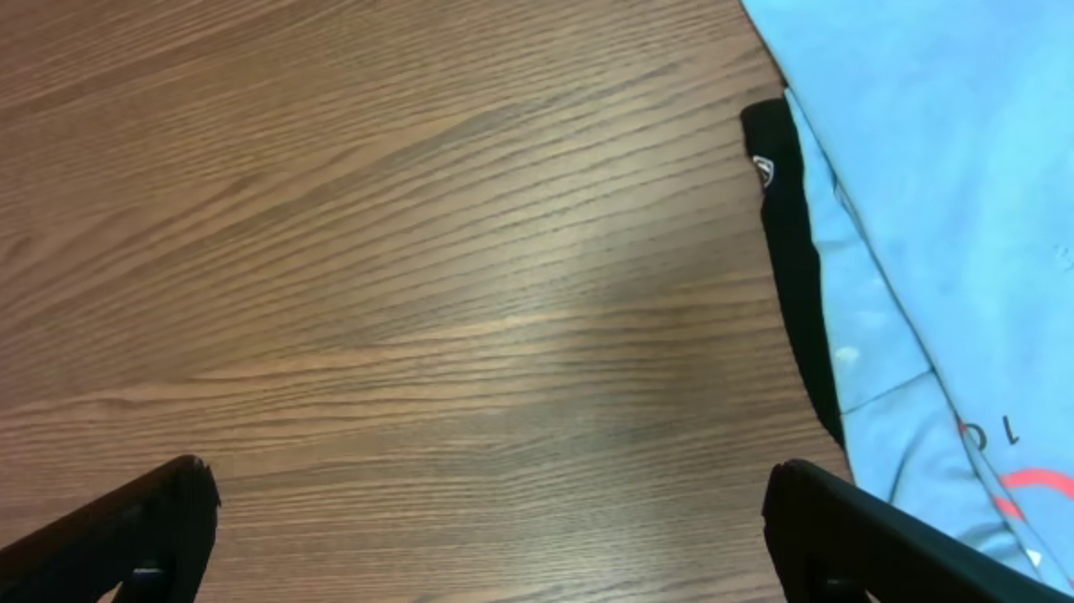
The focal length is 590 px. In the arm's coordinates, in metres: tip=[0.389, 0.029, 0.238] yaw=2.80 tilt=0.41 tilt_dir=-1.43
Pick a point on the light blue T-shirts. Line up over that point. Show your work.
Light blue T-shirts: pixel (955, 151)
Spot straight below the gripper: (574, 307)
Error right in the picture ≈ 0.176 m
Error up in the picture ≈ 0.081 m
Picture right, in the arm's axes = (cos(yaw), sin(yaw)) = (cos(2.80), sin(2.80)) = (-0.942, 0.335)
Picture up, in the arm's axes = (-sin(yaw), cos(yaw)) = (-0.335, -0.942)
Move = error right × picture right + error up × picture up = 0.176 × (-0.942, 0.335) + 0.081 × (-0.335, -0.942) = (-0.193, -0.017) m
Goal = tip + move = (0.389, 0.029) + (-0.193, -0.017) = (0.196, 0.012) m
Length of the move = √((-0.193)² + (-0.017)²) = 0.194 m
Lined up to begin with (within 0.02 m)? 0.194 ≥ 0.02, so no
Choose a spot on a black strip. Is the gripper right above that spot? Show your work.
Black strip: pixel (795, 261)
Spot straight below the gripper: (574, 307)
Error right in the picture ≈ 0.113 m
Error up in the picture ≈ 0.028 m
Picture right, in the arm's axes = (cos(yaw), sin(yaw)) = (cos(2.80), sin(2.80)) = (-0.942, 0.335)
Picture up, in the arm's axes = (-sin(yaw), cos(yaw)) = (-0.335, -0.942)
Move = error right × picture right + error up × picture up = 0.113 × (-0.942, 0.335) + 0.028 × (-0.335, -0.942) = (-0.116, 0.011) m
Goal = tip + move = (0.389, 0.029) + (-0.116, 0.011) = (0.273, 0.040) m
Length of the move = √((-0.116)² + 0.011²) = 0.117 m
Lined up (within 0.02 m)? 0.117 ≥ 0.02, so no
